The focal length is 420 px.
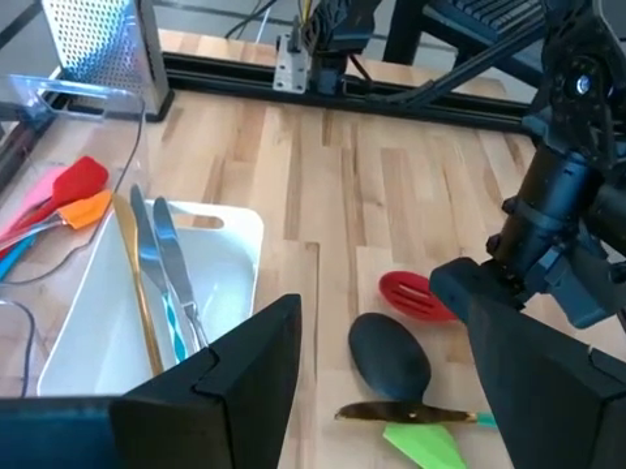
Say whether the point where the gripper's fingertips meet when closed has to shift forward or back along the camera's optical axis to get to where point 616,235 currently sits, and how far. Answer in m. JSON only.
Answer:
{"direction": "forward", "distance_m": 0.151}

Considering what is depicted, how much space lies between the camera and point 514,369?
3.11 inches

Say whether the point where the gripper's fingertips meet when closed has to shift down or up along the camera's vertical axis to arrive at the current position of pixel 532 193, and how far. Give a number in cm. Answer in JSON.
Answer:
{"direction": "up", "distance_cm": 5.2}

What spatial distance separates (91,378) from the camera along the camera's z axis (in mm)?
362

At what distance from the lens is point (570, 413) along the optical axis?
0.062 metres

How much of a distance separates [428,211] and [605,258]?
0.916ft

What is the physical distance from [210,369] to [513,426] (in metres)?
0.060

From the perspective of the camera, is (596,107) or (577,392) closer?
(577,392)

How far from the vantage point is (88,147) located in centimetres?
56.5

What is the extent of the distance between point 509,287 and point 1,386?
16.89 inches

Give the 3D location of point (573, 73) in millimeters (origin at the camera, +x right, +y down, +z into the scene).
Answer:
(166, -103, 255)

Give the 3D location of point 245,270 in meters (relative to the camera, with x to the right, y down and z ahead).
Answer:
(-0.069, 0.038, 0.451)

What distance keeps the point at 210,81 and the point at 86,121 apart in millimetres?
183

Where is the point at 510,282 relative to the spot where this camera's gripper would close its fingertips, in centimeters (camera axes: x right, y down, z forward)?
(14.7, 2.0, 23.3)

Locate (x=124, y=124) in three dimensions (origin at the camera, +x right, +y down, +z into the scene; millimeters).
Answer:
(-257, -151, 602)

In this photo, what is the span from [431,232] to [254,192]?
231 mm

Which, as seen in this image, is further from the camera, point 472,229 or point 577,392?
point 472,229

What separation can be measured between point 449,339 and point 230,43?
2.059 ft

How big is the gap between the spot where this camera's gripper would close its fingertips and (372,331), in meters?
0.323

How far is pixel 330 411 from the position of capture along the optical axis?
379 mm

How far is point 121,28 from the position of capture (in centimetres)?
52.5

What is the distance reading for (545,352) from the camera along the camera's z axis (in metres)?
0.070

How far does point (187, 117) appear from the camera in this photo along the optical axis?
626 millimetres

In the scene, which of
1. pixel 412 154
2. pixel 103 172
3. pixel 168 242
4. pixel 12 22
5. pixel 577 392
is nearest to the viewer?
pixel 577 392

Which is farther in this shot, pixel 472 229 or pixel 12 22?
pixel 12 22

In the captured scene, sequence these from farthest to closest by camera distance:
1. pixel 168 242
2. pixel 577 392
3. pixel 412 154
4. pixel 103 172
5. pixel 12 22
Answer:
pixel 12 22
pixel 412 154
pixel 103 172
pixel 168 242
pixel 577 392

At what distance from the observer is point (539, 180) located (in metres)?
0.303
